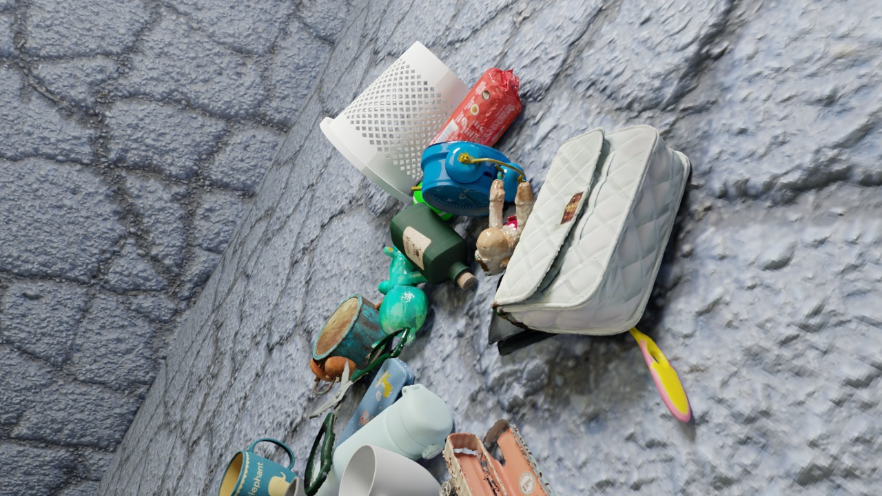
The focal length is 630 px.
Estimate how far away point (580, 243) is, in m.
0.53
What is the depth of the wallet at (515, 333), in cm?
64.6
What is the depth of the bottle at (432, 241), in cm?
80.4
